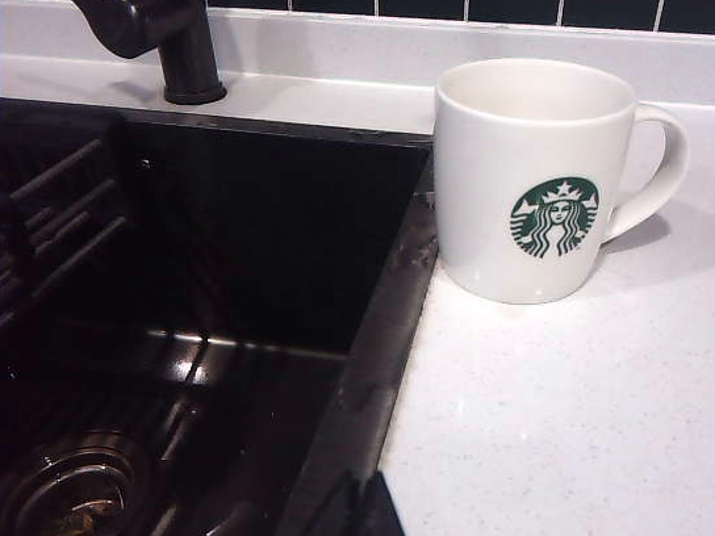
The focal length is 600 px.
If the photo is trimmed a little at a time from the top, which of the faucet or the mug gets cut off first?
the faucet
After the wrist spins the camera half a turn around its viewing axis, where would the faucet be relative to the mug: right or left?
right
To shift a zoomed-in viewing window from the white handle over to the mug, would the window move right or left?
left
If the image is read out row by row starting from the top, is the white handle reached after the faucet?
yes
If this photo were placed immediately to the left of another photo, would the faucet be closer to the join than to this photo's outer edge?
no
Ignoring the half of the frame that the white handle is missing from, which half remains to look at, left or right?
right
